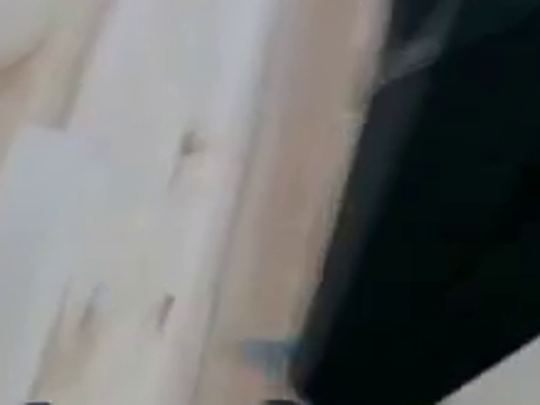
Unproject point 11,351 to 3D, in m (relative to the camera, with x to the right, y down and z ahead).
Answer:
(-0.088, 0.051, 0.261)

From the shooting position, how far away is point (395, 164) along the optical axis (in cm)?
8.1

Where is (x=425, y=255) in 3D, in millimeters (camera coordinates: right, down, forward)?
(14, 5, 81)

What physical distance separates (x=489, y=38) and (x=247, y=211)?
0.754ft

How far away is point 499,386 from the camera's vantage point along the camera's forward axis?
0.27 metres

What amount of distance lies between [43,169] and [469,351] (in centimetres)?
25.7

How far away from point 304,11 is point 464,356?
31.0cm

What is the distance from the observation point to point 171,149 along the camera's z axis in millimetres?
323

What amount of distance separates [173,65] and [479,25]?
11.24 inches

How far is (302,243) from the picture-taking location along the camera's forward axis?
0.30m

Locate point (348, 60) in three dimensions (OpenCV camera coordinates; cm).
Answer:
(3.0, -5.8, 35.7)

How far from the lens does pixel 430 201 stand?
0.263 feet

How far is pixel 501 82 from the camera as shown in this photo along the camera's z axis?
7.8 centimetres

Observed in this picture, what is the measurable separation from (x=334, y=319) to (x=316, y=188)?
0.744ft

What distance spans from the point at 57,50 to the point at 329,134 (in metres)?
0.13

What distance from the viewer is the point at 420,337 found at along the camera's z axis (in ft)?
0.27

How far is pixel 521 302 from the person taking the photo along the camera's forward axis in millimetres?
81

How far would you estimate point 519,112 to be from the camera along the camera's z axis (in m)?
0.08
